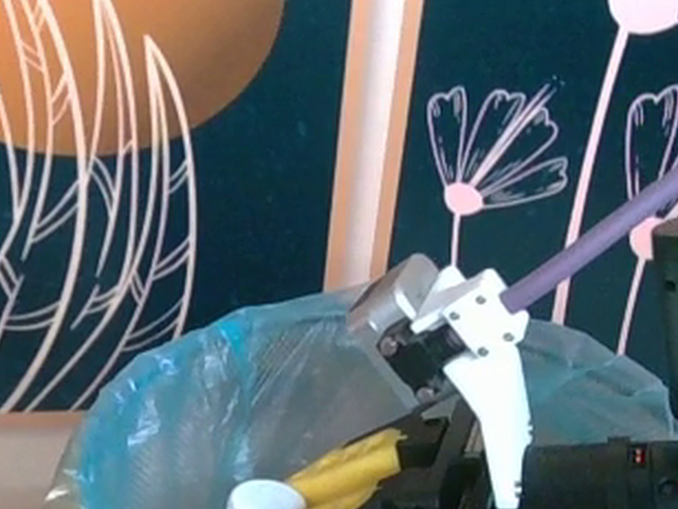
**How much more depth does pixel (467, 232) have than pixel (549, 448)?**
12.6 in

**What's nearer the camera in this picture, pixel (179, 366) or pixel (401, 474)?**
pixel (401, 474)

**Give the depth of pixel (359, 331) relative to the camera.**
10.8 in

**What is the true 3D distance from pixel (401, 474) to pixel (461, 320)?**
2.5 in

